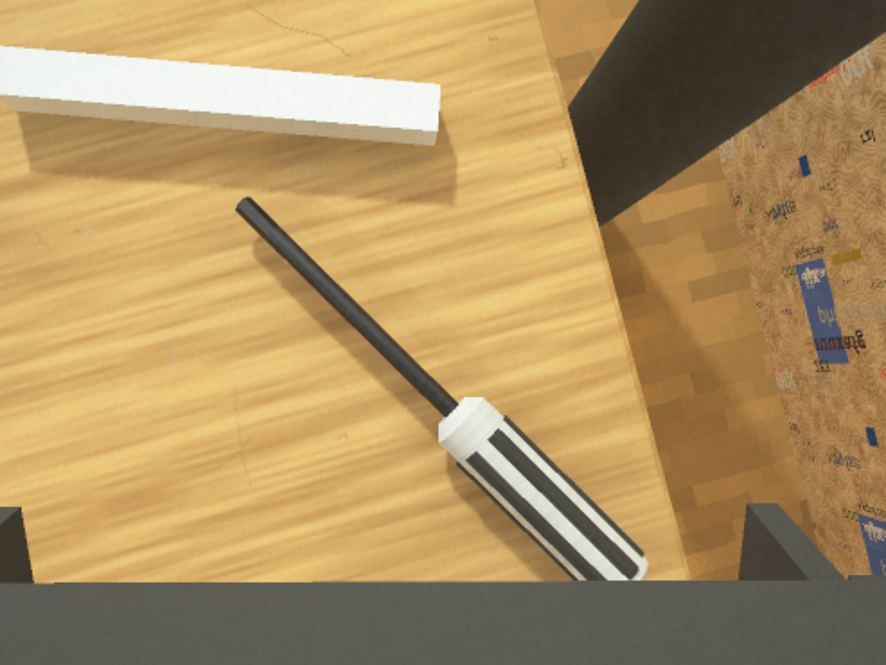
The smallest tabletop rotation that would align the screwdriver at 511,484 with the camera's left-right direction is 45 degrees.
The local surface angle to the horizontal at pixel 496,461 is 7 degrees.
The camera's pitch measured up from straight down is 4 degrees.
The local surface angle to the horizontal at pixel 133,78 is 0 degrees.
